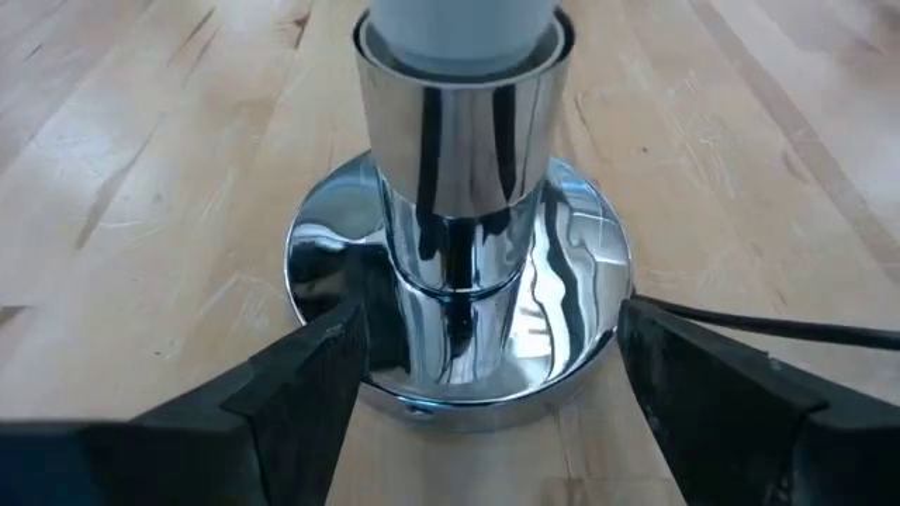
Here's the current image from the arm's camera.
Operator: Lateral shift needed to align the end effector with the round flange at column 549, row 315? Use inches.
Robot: Right 0.7 in
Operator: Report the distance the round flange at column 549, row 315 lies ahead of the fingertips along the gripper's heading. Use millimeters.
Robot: About 12 mm
